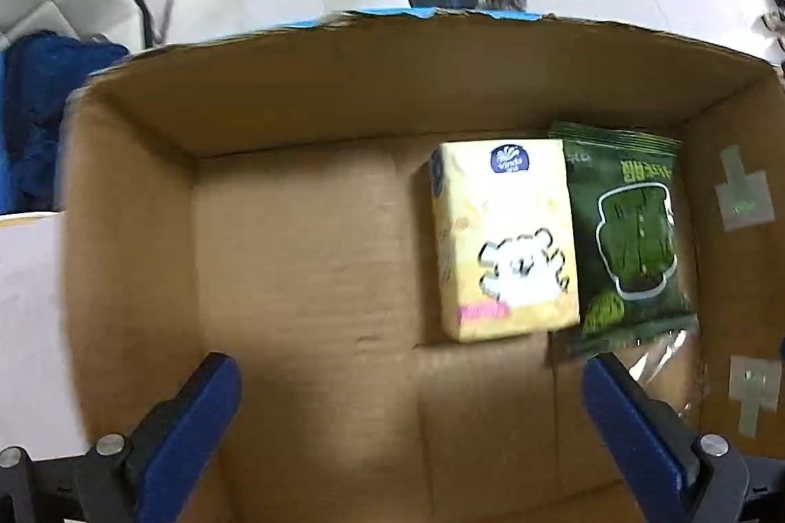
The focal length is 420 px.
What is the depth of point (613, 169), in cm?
21.6
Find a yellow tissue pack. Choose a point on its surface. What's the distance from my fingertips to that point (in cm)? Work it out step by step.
Where the fingertips would meet: pixel (408, 340), depth ≈ 13.1 cm
Yellow tissue pack: pixel (506, 260), depth ≈ 20.4 cm
Ahead = object depth - fingertip depth = 20.4 - 13.1 = 7.3 cm
Right of the fingertips ≈ 4.9 cm
Down from the fingertips ≈ -2.1 cm
Total distance = √(ahead² + right² + down²) = √(7.3² + 4.9² + (-2.1)²) = 9.0 cm
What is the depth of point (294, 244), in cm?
23.4
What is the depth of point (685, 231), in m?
0.250
